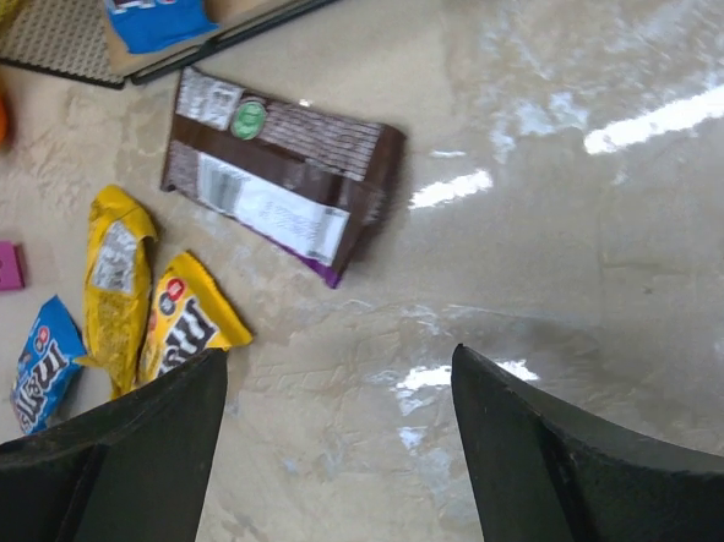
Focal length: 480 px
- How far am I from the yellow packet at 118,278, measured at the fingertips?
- Around 6.9 inches
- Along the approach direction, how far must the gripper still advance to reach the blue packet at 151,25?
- Around 5.7 inches
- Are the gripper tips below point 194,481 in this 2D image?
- No
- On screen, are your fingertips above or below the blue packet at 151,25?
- Below
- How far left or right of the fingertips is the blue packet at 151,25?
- Left 3.2 inches
